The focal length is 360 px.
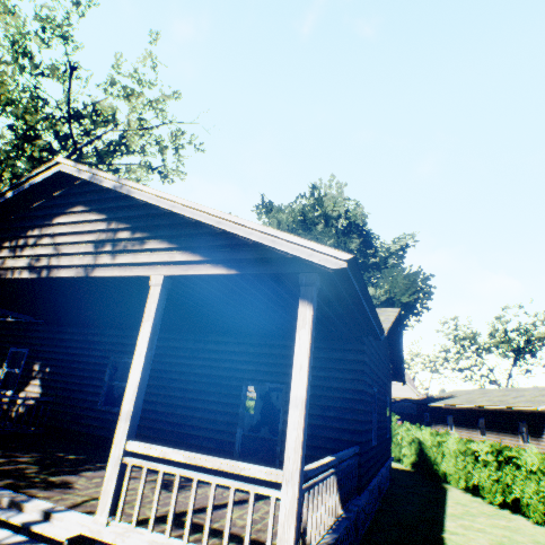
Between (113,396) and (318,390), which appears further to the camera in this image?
(113,396)

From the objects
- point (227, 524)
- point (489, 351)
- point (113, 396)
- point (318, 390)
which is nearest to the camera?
point (227, 524)

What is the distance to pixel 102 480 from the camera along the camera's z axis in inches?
278

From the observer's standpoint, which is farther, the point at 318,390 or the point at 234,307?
the point at 318,390

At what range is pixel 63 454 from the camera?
8.95 m

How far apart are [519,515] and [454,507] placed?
242cm

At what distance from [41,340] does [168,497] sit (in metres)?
9.63

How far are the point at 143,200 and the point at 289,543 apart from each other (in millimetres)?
5030

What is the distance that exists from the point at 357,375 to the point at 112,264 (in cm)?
619

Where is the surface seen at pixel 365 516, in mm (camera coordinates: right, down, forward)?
(2365, 6242, 9281)

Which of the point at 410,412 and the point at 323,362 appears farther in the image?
the point at 410,412

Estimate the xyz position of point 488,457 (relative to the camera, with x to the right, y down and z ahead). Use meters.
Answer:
(8.70, 7.49, 14.65)

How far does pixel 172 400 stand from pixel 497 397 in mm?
31426

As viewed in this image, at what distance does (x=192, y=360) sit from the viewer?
10.8 metres

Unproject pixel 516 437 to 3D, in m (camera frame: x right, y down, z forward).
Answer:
(18.29, 12.39, 27.23)

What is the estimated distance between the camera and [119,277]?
614cm

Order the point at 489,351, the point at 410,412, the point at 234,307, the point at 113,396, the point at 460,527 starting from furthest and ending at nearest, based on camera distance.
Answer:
the point at 410,412
the point at 489,351
the point at 113,396
the point at 460,527
the point at 234,307

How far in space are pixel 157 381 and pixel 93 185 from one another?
6.25 m

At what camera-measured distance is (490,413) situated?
3041 centimetres

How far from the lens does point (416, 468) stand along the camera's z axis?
20.8 m

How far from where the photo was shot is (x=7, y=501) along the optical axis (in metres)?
5.18

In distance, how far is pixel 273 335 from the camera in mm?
9872

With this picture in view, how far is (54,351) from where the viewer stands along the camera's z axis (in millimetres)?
12866
